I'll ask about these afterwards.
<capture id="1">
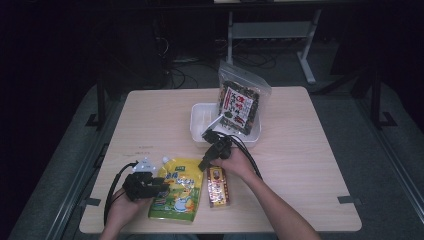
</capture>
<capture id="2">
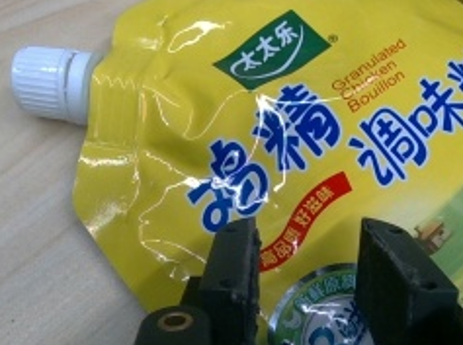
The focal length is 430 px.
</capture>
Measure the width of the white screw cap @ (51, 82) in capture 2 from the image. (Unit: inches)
0.9
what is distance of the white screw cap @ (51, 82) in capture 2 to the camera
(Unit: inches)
4.9
